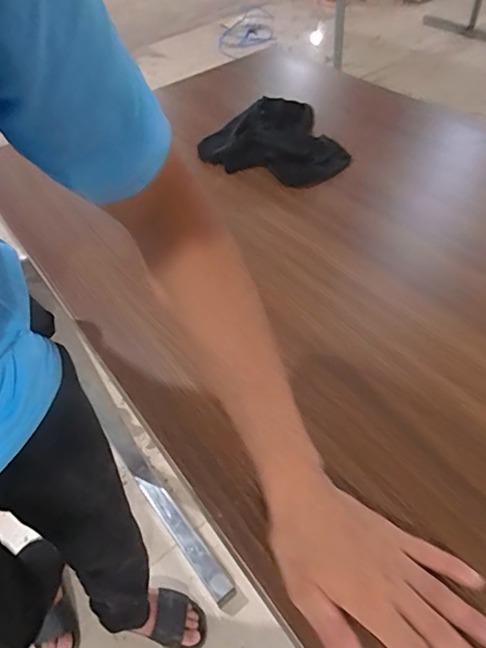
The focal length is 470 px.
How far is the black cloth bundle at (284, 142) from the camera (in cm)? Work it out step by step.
Opposite edges: (205, 137), (346, 167)
Real size ≈ 24.2 cm
Size in pixels = sqrt((346 - 205)^2 + (167 - 137)^2) = 144 px
Depth = focal length * real size / size in pixels = 470 * 24.2 / 144 = 79.0 cm
